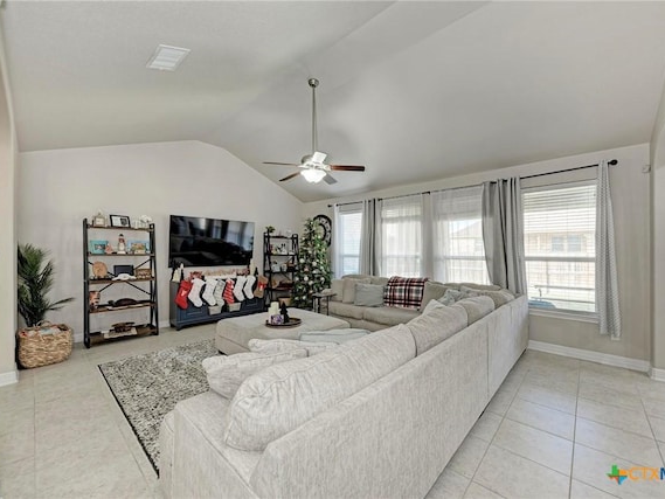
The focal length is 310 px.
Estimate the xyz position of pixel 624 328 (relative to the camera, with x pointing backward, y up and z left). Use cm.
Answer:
(-356, -91, -332)

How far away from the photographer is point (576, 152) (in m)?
3.78

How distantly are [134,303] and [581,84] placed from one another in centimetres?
594

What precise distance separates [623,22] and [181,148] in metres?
5.68

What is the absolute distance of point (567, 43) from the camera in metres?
2.59

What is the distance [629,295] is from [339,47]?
13.6 feet

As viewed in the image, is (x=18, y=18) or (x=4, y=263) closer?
(x=18, y=18)

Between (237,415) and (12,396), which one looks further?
(12,396)

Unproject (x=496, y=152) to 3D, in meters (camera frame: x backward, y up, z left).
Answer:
(-4.08, 1.26, -2.13)

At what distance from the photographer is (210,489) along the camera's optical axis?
1144 mm

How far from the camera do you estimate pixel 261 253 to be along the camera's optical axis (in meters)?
6.56

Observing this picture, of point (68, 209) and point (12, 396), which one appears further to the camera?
point (68, 209)

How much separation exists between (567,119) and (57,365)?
20.5ft

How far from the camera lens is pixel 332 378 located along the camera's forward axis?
49.6 inches

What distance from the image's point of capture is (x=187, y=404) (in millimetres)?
1466

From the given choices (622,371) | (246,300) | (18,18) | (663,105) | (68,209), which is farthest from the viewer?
(246,300)

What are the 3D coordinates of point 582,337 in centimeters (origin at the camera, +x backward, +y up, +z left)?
(-379, -107, -303)

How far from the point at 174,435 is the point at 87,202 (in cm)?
443

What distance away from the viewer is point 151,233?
481cm

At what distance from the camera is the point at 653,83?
2.77m

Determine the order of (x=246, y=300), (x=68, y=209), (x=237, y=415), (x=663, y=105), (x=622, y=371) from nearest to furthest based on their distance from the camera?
(x=237, y=415) → (x=663, y=105) → (x=622, y=371) → (x=68, y=209) → (x=246, y=300)

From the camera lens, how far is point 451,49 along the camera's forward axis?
2.87m

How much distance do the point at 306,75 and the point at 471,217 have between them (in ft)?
9.88
